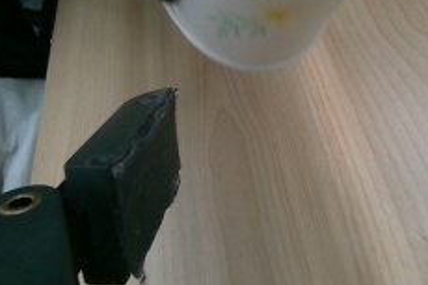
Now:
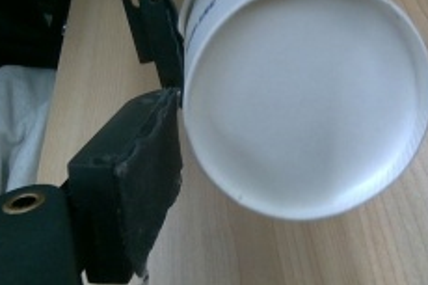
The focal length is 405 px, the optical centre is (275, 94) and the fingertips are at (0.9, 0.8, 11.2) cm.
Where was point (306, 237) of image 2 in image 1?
[289, 224]
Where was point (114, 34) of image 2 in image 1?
[99, 40]
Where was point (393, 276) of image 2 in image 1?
[374, 256]
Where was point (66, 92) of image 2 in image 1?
[55, 100]
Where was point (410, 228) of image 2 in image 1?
[388, 209]
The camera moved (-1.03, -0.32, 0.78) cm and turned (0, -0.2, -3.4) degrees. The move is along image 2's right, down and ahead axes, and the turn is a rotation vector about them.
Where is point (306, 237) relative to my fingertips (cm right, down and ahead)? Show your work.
Match in image 1: (289, 224)
Lens distortion: small
With the camera's turn undone = (289, 224) rotated by (0, 0.2, 3.4) degrees = (283, 225)
Disparity in x = 283 - 306 = -23 px
Pixels from centre = 283 - 275 = 8 px
Depth = (focal length × move right - pixels from centre × move ahead) / disparity = (405 × (-1.03) - 8 × 0.78) / (-23) = (-417.15 - 6.24) / (-23) = -423.39 / (-23) = 18.4 cm
Right of the camera = (x - centre x) × depth / focal length = (306 - 275) × 18.4 / 405 = 1.4 cm
Down from the camera = (y - centre y) × depth / focal length = (237 - 94) × 18.4 / 405 = 6.5 cm
Offset = (right, down, depth) - fingertips = (1.4, 6.5, 18.4) - (0.9, 0.8, 11.2) = (0.5, 5.7, 7.2) cm
Between the fingers? no
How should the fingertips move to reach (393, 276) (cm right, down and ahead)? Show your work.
Match in image 1: (374, 256)
Lens distortion: small
With the camera's turn undone = (374, 256) rotated by (0, 0.2, 3.4) degrees = (366, 262)
Disparity in x = 366 - 393 = -27 px
Pixels from centre = 366 - 275 = 91 px
Depth = (focal length × move right - pixels from centre × move ahead) / disparity = (405 × (-1.03) - 91 × 0.78) / (-27) = (-417.15 - 70.98) / (-27) = -488.13 / (-27) = 18.1 cm
Right of the camera = (x - centre x) × depth / focal length = (393 - 275) × 18.1 / 405 = 5.3 cm
Down from the camera = (y - centre y) × depth / focal length = (276 - 94) × 18.1 / 405 = 8.1 cm
Offset = (right, down, depth) - fingertips = (5.3, 8.1, 18.1) - (0.9, 0.8, 11.2) = (4.4, 7.3, 6.9) cm
Between the fingers? no
